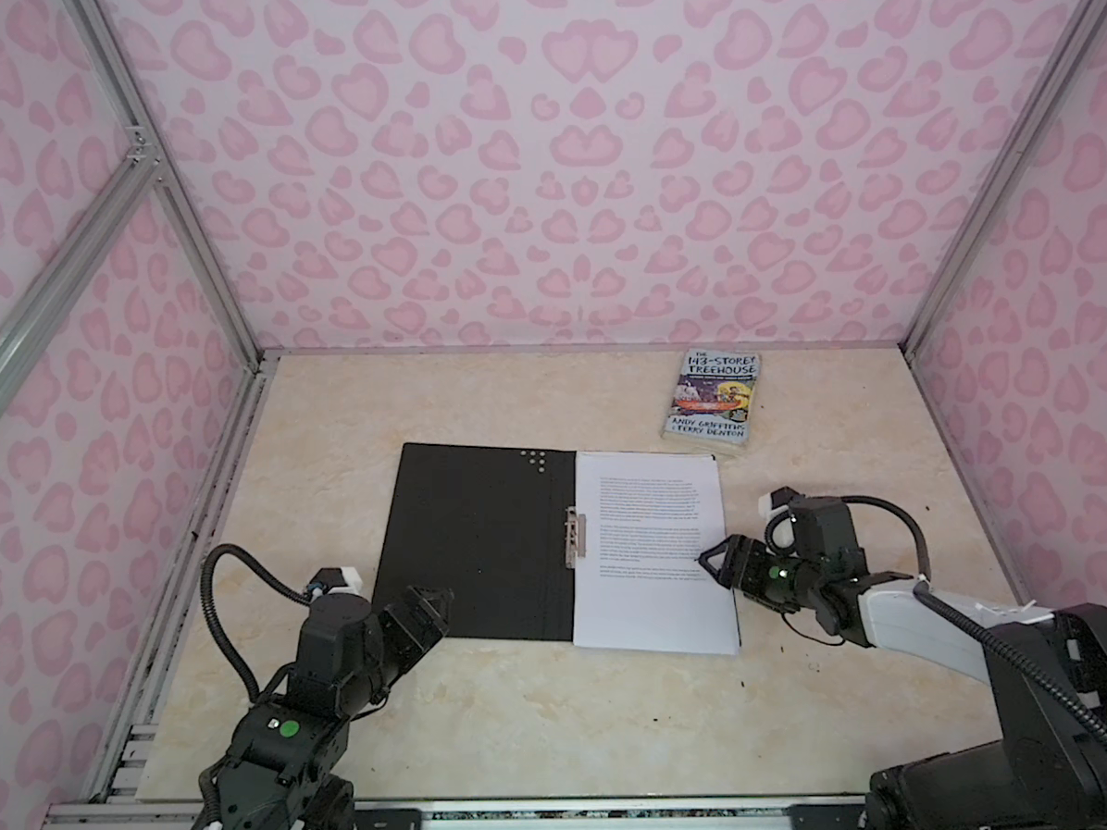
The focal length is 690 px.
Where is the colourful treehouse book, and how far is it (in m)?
(711, 406), 1.120 m
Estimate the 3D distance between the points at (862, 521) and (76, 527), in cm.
104.4
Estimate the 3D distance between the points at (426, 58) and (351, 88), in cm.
10.9
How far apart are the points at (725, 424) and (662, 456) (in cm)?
11.4
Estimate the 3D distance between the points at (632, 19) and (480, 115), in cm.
23.1
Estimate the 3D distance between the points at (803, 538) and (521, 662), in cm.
38.1
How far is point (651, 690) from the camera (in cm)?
86.3
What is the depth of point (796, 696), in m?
0.859
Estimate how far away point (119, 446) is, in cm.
91.7
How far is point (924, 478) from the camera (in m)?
1.064
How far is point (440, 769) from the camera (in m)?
0.807
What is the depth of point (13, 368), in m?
0.691
